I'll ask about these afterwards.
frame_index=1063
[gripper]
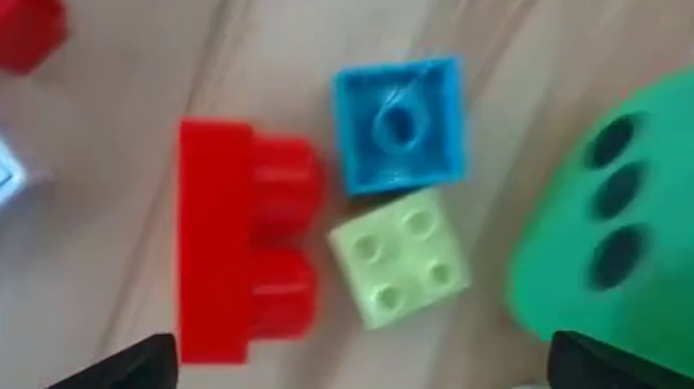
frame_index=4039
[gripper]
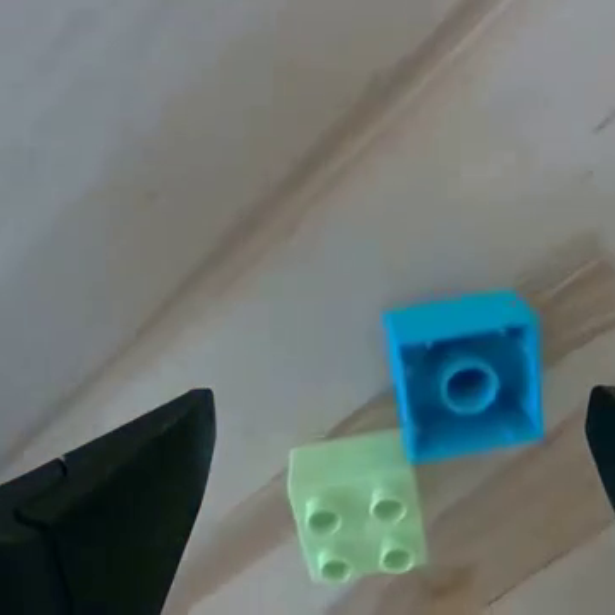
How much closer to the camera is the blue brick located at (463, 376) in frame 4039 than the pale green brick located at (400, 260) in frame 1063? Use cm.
2.2 cm.
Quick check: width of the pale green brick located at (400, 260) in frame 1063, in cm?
3.2 cm.
